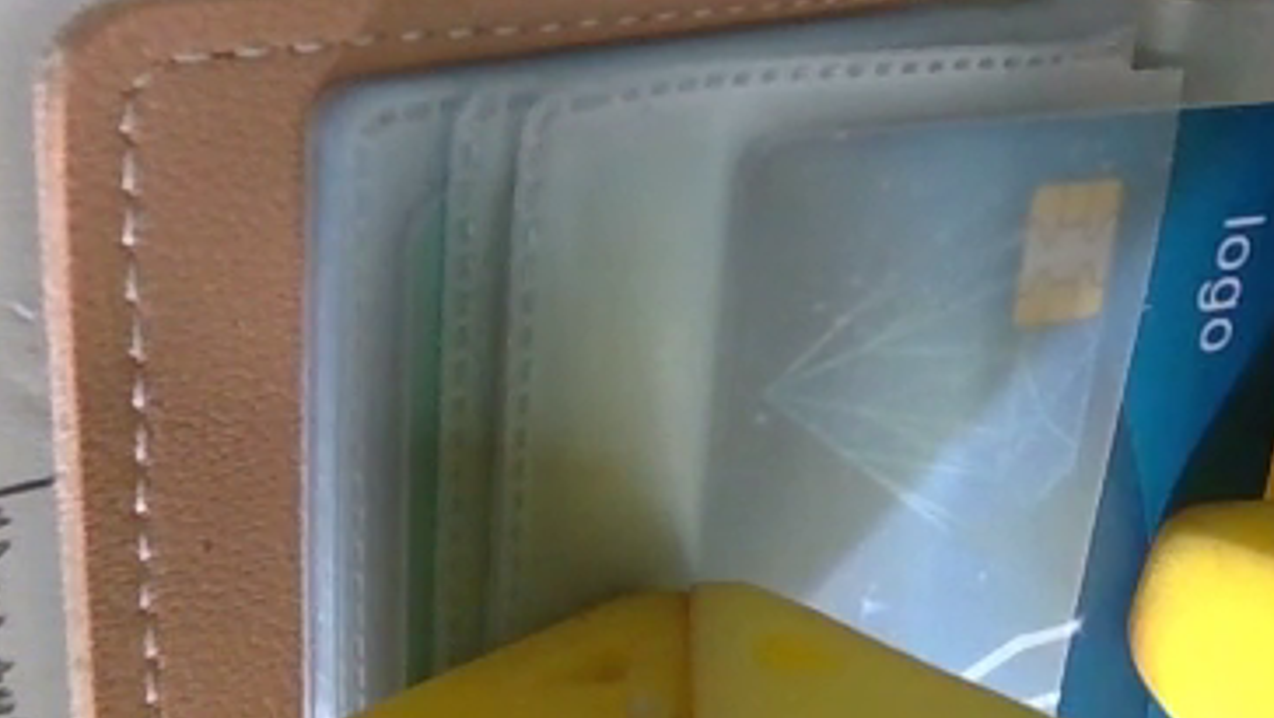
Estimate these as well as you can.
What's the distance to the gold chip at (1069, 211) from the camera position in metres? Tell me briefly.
Somewhere near 0.102m.
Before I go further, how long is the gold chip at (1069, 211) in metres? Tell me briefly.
Around 0.011m long.
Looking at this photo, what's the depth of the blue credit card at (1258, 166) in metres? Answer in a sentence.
The blue credit card at (1258, 166) sits about 0.108m away.
